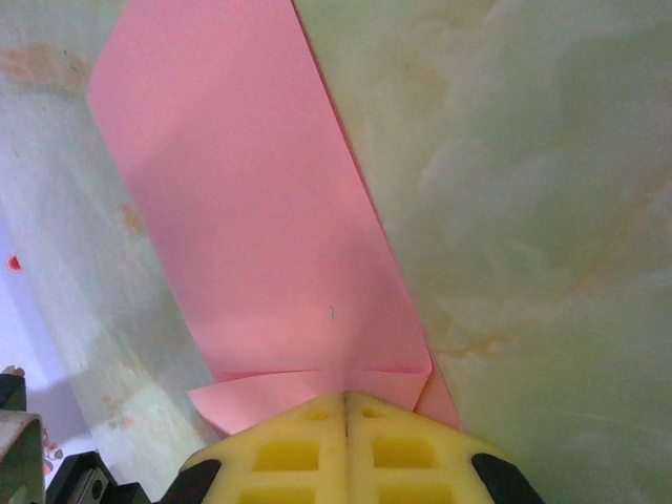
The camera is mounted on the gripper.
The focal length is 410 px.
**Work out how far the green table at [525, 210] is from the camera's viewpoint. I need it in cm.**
5.3 centimetres.

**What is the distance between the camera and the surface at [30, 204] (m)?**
0.320 metres.

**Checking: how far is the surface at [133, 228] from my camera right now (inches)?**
6.5 inches.

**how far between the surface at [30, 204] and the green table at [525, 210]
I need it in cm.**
38.0 centimetres.

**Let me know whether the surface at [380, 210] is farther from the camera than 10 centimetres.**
No.

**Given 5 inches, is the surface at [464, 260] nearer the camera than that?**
Yes.

